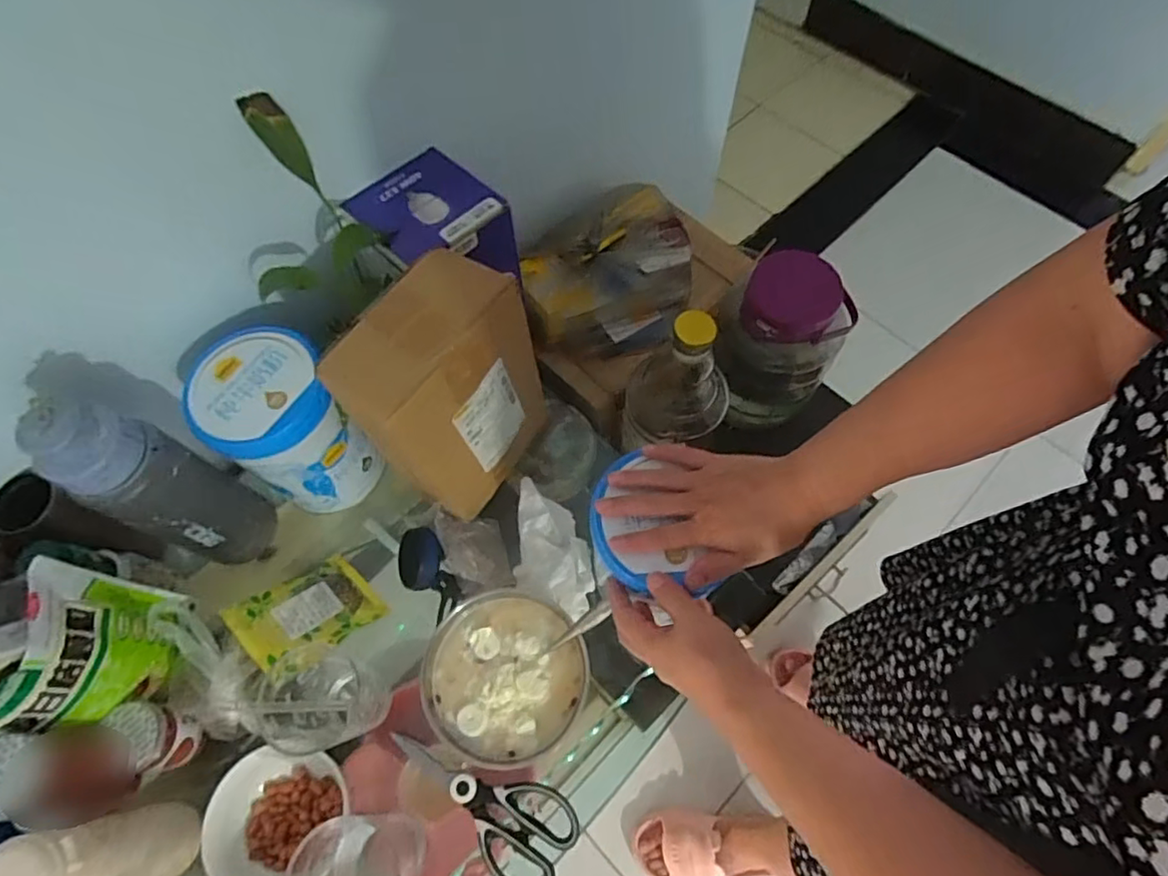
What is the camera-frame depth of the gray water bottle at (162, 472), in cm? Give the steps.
Opposite edges: (19, 420), (276, 538)
True size parallel to the image plane ~ 26.6 cm
Size in the image = sqrt((276 - 19)**2 + (538 - 420)**2) = 283 px
Focal length ~ 610 px
Depth = focal length * true size / size in the image = 610 * 26.6 / 283 = 57.3 cm
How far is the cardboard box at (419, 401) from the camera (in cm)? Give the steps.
Opposite edges: (371, 304), (526, 450)
True size parallel to the image plane ~ 20.8 cm
Size in the image = sqrt((526 - 371)**2 + (450 - 304)**2) = 213 px
Depth = focal length * true size / size in the image = 610 * 20.8 / 213 = 59.6 cm
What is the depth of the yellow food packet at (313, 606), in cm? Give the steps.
Opposite edges: (239, 645), (369, 582)
True size parallel to the image plane ~ 14.8 cm
Size in the image = sqrt((369 - 239)**2 + (645 - 582)**2) = 144 px
Depth = focal length * true size / size in the image = 610 * 14.8 / 144 = 62.7 cm
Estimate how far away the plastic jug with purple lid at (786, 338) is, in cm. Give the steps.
Opposite edges: (782, 249), (782, 423)
True size parallel to the image plane ~ 25.1 cm
Size in the image = 423 - 249 = 174 px
Depth = focal length * true size / size in the image = 610 * 25.1 / 174 = 88.0 cm
